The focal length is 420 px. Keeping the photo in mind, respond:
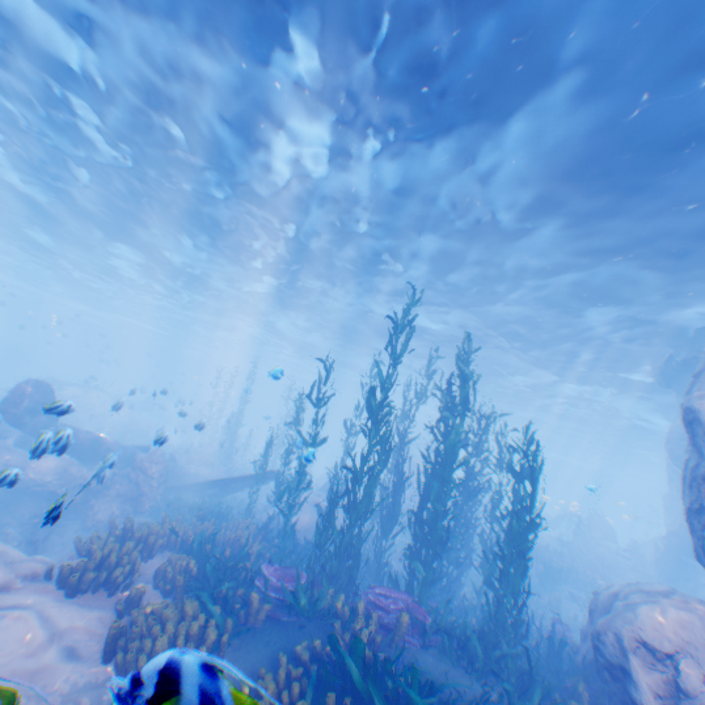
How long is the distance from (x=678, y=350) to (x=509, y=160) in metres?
12.5

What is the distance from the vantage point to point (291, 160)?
13837 mm

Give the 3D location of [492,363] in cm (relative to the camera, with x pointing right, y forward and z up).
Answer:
(997, 2963, -73)

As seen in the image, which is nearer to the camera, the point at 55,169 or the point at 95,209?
the point at 55,169

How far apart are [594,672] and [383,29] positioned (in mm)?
14258

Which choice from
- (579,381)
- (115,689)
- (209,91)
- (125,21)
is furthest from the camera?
(579,381)

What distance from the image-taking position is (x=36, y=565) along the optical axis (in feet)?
28.2

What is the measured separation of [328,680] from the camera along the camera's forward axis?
639cm

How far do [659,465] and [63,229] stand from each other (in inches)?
2558

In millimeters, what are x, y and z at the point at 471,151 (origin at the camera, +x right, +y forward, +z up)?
(3255, 11177, 5521)

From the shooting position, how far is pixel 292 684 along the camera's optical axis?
6.66 metres

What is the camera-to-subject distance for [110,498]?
53.4 ft

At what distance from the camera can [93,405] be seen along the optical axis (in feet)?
106

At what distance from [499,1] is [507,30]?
57cm

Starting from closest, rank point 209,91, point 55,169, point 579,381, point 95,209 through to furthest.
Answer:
1. point 209,91
2. point 55,169
3. point 95,209
4. point 579,381

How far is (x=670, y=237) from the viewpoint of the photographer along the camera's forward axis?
12180mm

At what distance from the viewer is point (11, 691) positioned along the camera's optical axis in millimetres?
2331

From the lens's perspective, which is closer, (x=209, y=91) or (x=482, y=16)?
(x=482, y=16)

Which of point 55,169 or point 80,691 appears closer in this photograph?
point 80,691

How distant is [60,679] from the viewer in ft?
21.4

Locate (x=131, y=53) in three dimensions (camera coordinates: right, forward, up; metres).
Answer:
(-6.02, 11.30, 8.20)

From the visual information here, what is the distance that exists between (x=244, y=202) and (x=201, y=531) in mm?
12633

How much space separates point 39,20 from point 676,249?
1934 centimetres
